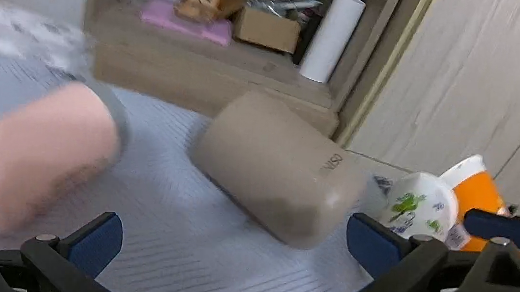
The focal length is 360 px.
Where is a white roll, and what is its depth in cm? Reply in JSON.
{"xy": [332, 36], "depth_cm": 63.0}
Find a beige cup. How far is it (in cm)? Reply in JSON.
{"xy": [276, 172], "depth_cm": 22.5}
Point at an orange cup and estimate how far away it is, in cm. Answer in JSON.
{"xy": [474, 194], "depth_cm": 27.6}
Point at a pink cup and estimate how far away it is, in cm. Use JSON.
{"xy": [34, 162], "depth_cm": 17.2}
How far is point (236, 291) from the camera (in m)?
0.210
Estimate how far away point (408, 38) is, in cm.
49.8
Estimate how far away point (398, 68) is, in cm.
52.2
